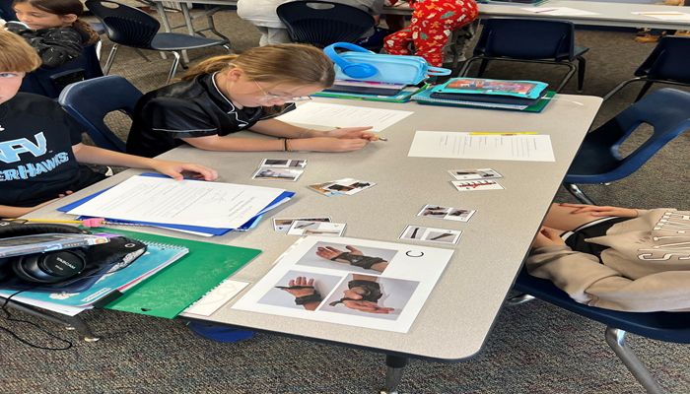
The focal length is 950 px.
The longest side of the white worksheet at column 180, row 202 is approximately 0.32 m.
The estimated depth of the white worksheet at column 180, row 202 from the camera is 1.48 m.
